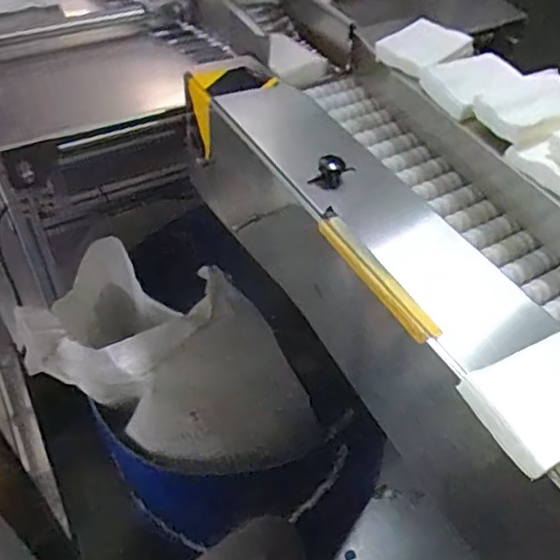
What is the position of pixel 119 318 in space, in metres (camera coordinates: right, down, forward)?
(-0.274, 0.067, 1.059)

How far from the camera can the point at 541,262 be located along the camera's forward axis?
0.585 meters

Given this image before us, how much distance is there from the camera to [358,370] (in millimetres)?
948

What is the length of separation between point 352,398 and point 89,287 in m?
0.464

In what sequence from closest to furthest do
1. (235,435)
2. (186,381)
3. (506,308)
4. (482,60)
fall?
(506,308)
(482,60)
(186,381)
(235,435)

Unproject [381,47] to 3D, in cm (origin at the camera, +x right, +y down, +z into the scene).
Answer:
(11.8, -27.1, 70.8)

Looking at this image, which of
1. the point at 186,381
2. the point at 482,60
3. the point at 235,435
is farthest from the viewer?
the point at 235,435

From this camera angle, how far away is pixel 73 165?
1063 mm

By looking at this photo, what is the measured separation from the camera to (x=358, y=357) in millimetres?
939

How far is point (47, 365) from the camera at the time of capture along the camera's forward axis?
0.818 m

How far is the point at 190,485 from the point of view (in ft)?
3.753

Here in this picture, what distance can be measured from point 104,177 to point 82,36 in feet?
1.101

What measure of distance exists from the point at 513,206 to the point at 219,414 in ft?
1.577

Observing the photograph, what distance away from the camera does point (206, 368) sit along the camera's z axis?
82.4 centimetres

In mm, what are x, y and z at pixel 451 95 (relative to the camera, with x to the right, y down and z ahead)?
(177, -190, 625)

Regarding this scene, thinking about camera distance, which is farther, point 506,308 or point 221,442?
point 221,442

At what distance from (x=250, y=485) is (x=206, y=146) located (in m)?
0.688

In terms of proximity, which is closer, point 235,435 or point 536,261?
point 536,261

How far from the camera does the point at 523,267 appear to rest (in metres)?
0.581

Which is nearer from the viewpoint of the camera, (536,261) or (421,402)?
(536,261)

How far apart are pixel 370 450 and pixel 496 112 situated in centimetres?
59.3

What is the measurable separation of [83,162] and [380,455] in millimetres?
700

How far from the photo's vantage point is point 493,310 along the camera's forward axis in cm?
55.3
